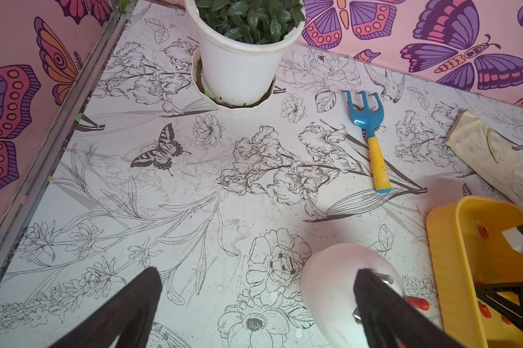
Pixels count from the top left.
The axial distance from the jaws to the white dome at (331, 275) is 9.0cm.
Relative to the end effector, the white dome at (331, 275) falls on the right.
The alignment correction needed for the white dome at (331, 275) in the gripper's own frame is 8.4cm right and 12.2cm down.
